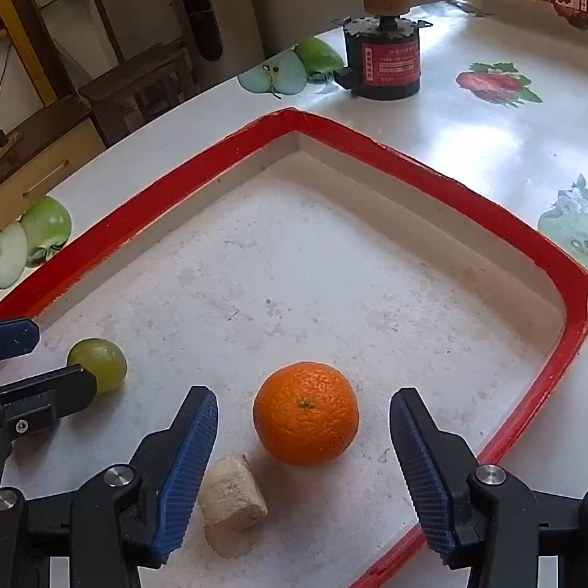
<question>In the picture, would the green fruit at (95, 353) be moved right or left to get to the small orange at (307, 416)?</question>
<answer>right</answer>
<question>With the green fruit at (95, 353) as the goal, is the required motion of the beige chunk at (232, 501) to the left or to the right in the image?</question>
<answer>left</answer>
<question>The tray at (299, 238) is fixed in place; which horizontal direction should the green fruit at (95, 353) be shifted to reach it?</question>
<answer>right</answer>
<question>Measured from the camera, is the tray at (299, 238) closer or farther than the beige chunk?</question>
<answer>farther</answer>
<question>The small orange at (307, 416) stays where it is. Does the tray at (299, 238) need to move up or down in the image to get there?</question>
<answer>down</answer>
<question>To get to the green fruit at (95, 353), what vertical direction in the photo does the beige chunk need to move in?</question>
<answer>up</answer>
<question>Based on the photo, is the small orange at (307, 416) too wide to grip with fingers that open to 7 cm? (yes/no)</question>
<answer>no</answer>
